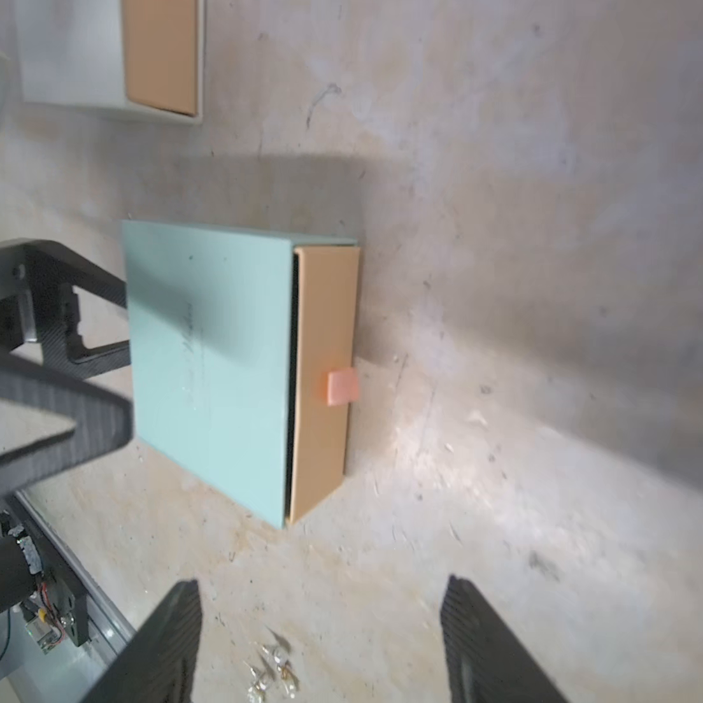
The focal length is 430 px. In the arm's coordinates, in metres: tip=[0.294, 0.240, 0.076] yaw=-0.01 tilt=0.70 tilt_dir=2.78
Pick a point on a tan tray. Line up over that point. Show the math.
Tan tray: at (160, 25)
Spot straight below the gripper: (446, 468)
Gap right in the picture ≈ -0.114 m
Gap up in the picture ≈ 0.142 m
Picture right, in the arm's axes = (cos(yaw), sin(yaw)) = (cos(-0.01), sin(-0.01)) = (1.000, -0.010)
Picture up, in the arm's axes = (-sin(yaw), cos(yaw)) = (0.010, 1.000)
Move = gap right × picture right + gap up × picture up = -0.114 × (1.000, -0.010) + 0.142 × (0.010, 1.000) = (-0.113, 0.143) m
Target = tip + move = (0.294, 0.240) + (-0.113, 0.143) = (0.181, 0.383) m
Length of the move = √((-0.113)² + 0.143²) = 0.182 m
Lined up to begin with (within 0.02 m)? 0.182 ≥ 0.02, so no
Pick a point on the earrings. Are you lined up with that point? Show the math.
Earrings: at (273, 667)
Spot straight below the gripper: (446, 468)
Gap right in the picture ≈ -0.088 m
Gap up in the picture ≈ -0.143 m
Picture right, in the arm's axes = (cos(yaw), sin(yaw)) = (cos(-0.01), sin(-0.01)) = (1.000, -0.010)
Picture up, in the arm's axes = (-sin(yaw), cos(yaw)) = (0.010, 1.000)
Move = gap right × picture right + gap up × picture up = -0.088 × (1.000, -0.010) + (-0.143) × (0.010, 1.000) = (-0.089, -0.142) m
Target = tip + move = (0.294, 0.240) + (-0.089, -0.142) = (0.205, 0.098) m
Length of the move = √((-0.089)² + (-0.142)²) = 0.168 m
Lined up (within 0.02 m)? 0.168 ≥ 0.02, so no
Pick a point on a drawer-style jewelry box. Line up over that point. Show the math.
Drawer-style jewelry box: at (71, 32)
Spot straight below the gripper: (446, 468)
Gap right in the picture ≈ -0.153 m
Gap up in the picture ≈ 0.143 m
Picture right, in the arm's axes = (cos(yaw), sin(yaw)) = (cos(-0.01), sin(-0.01)) = (1.000, -0.010)
Picture up, in the arm's axes = (-sin(yaw), cos(yaw)) = (0.010, 1.000)
Move = gap right × picture right + gap up × picture up = -0.153 × (1.000, -0.010) + 0.143 × (0.010, 1.000) = (-0.152, 0.145) m
Target = tip + move = (0.294, 0.240) + (-0.152, 0.145) = (0.142, 0.385) m
Length of the move = √((-0.152)² + 0.145²) = 0.210 m
Lined up to begin with (within 0.02 m)? 0.210 ≥ 0.02, so no
